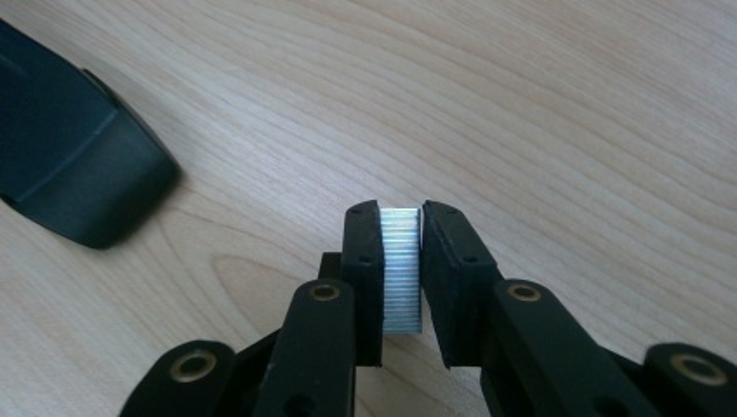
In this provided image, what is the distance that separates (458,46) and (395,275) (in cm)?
10.6

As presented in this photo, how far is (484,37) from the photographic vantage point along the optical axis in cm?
15.6

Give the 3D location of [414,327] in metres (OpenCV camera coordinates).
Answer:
(0.012, 0.031, 0.099)

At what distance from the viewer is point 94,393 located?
0.117 m

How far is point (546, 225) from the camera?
13.1cm

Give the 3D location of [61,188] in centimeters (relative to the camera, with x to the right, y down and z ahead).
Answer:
(-9.8, -0.6, 12.0)

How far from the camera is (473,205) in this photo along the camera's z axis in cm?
13.4

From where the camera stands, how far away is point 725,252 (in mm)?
127

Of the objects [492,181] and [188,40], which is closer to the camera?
[492,181]

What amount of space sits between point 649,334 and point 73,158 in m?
0.194

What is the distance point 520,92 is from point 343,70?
0.231 feet

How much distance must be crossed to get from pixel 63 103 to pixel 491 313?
153 mm

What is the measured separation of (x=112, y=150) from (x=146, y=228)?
29 millimetres

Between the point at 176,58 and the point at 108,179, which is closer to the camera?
the point at 108,179

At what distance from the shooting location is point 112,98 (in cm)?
13.2

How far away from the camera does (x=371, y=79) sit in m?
0.150

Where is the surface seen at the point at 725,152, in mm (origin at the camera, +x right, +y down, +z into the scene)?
(131, -21, 138)

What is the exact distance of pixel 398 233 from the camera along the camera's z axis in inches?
3.92

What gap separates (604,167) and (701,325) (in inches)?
2.31

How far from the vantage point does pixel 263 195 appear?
0.448ft

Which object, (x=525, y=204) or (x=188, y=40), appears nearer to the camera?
(x=525, y=204)
